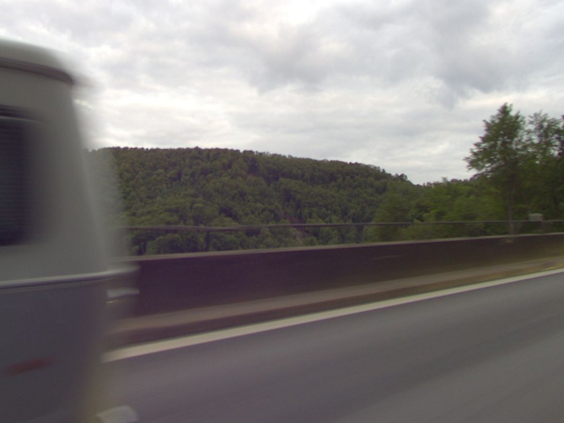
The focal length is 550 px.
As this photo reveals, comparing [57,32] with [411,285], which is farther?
[411,285]

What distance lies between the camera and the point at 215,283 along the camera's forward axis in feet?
25.1

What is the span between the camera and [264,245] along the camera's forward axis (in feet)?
28.5

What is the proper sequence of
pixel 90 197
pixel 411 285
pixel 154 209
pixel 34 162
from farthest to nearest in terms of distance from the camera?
pixel 411 285 → pixel 154 209 → pixel 90 197 → pixel 34 162

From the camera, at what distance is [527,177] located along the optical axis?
8228 cm

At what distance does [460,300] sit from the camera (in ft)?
31.2

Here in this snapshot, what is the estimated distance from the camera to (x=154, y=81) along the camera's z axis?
2.56 meters

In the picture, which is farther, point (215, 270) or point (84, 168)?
point (215, 270)

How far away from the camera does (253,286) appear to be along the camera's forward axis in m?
8.20

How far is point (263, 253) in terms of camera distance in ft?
27.6

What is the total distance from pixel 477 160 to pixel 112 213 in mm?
87896

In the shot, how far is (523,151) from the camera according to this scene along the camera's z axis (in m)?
81.6

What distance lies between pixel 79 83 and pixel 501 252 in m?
14.2

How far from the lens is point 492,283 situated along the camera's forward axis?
38.8ft

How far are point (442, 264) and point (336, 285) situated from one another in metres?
3.86

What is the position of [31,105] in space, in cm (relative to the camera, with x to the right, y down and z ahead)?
(-99, -40, 203)

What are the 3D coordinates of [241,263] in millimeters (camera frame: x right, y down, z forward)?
(-613, 743, 8085)

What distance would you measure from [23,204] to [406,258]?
10.1 m

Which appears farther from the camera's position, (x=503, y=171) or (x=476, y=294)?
(x=503, y=171)

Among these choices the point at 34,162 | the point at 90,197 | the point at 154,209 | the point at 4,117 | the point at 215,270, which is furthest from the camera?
the point at 215,270

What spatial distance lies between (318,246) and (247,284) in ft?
5.99

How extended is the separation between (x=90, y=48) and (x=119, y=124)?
0.35 metres

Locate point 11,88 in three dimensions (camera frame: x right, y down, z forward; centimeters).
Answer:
(-105, -46, 199)
